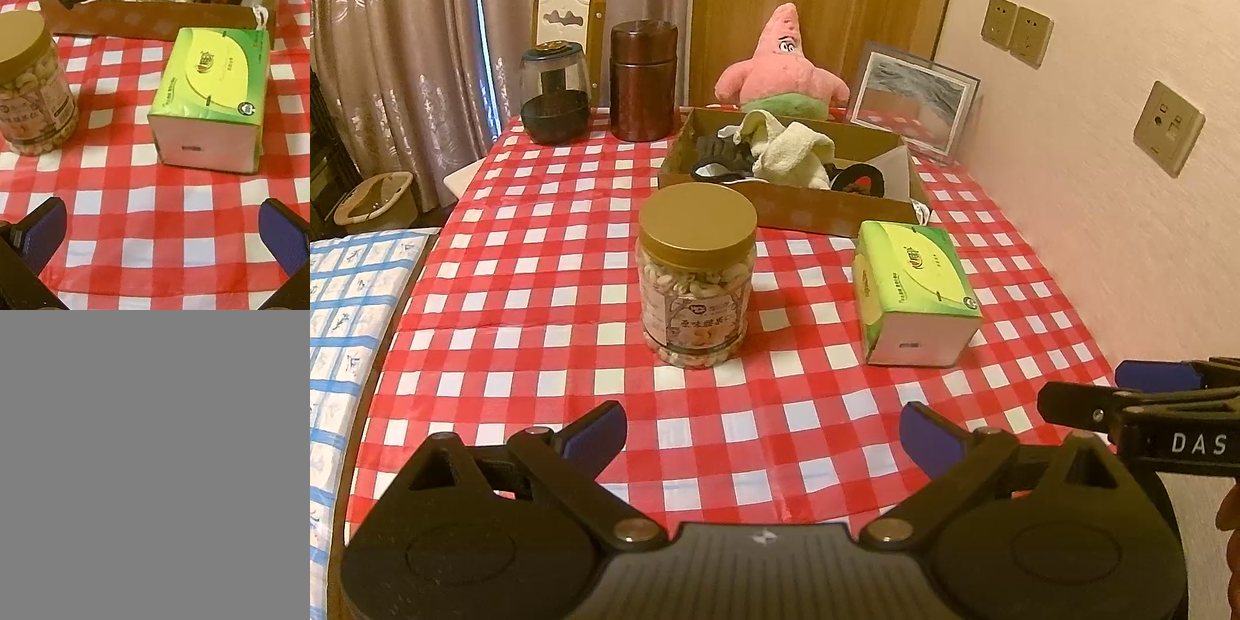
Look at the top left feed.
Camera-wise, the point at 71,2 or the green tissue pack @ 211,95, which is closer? The green tissue pack @ 211,95.
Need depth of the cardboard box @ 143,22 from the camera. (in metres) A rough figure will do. Roughly 0.50 m.
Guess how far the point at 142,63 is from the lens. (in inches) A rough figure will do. Roughly 20 in.
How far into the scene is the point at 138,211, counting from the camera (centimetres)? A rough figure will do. Roughly 37 cm.
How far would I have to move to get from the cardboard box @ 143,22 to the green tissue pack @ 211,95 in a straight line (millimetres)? Roughly 219 mm.
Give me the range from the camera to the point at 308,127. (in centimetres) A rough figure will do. Roughly 40 cm.
